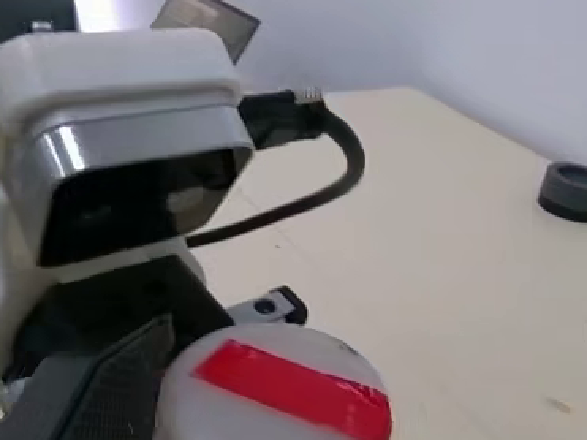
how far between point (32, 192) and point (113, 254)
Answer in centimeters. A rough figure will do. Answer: roughly 4 cm
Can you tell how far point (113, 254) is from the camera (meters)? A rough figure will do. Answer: 0.16 m.
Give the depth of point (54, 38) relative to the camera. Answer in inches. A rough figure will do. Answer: Roughly 5 in.
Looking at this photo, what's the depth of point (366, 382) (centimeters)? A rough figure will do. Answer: I'd estimate 10 cm.
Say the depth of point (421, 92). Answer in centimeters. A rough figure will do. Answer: Approximately 91 cm.
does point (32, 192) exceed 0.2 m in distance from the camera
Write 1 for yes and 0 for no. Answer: 0
